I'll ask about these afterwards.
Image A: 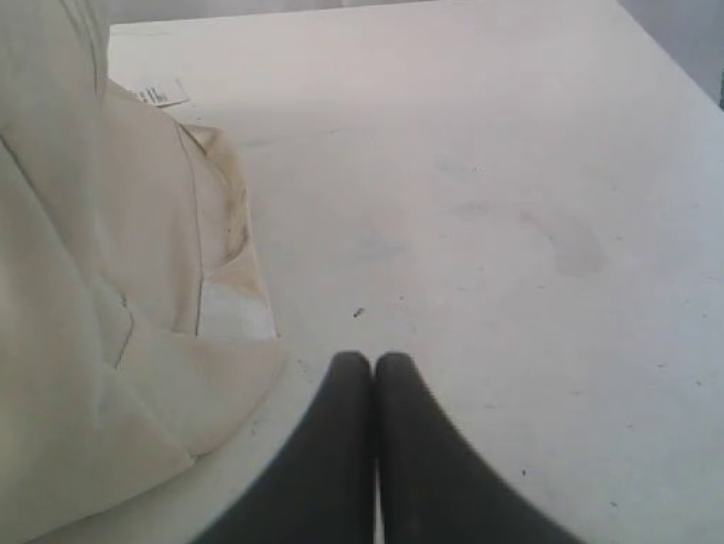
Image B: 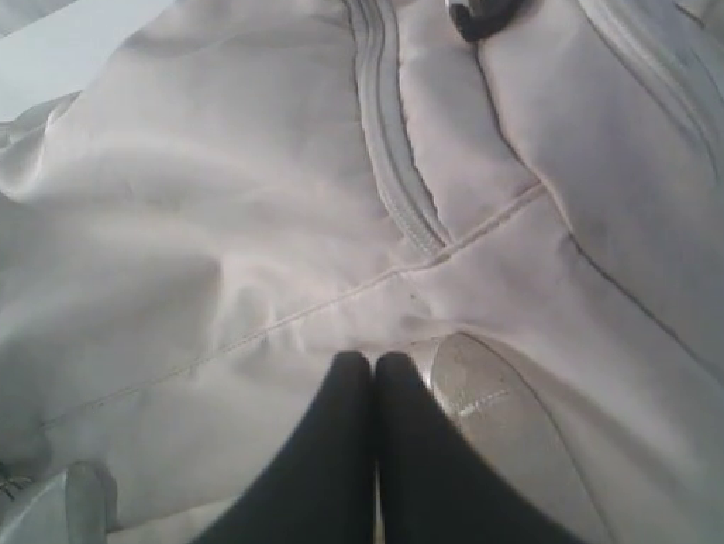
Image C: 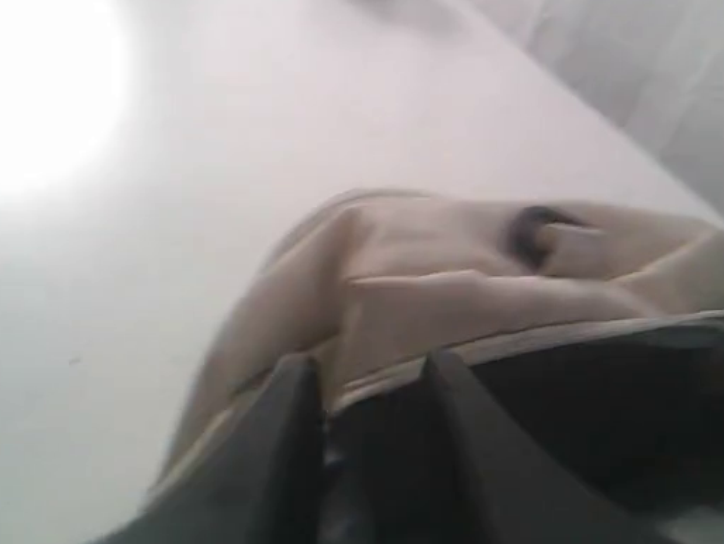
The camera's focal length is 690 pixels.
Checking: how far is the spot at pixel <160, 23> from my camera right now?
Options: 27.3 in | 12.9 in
27.3 in
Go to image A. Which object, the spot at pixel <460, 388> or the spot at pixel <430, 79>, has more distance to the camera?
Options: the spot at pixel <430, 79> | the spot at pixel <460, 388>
the spot at pixel <430, 79>
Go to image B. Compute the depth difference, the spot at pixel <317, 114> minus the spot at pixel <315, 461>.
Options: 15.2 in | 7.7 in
7.7 in
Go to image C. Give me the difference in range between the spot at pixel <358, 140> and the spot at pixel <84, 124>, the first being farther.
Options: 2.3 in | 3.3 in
3.3 in
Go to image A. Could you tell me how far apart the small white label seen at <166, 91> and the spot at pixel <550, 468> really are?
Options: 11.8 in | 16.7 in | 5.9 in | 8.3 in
16.7 in
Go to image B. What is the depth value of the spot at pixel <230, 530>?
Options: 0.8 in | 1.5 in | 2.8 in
2.8 in
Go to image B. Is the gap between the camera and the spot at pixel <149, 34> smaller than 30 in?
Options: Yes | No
Yes
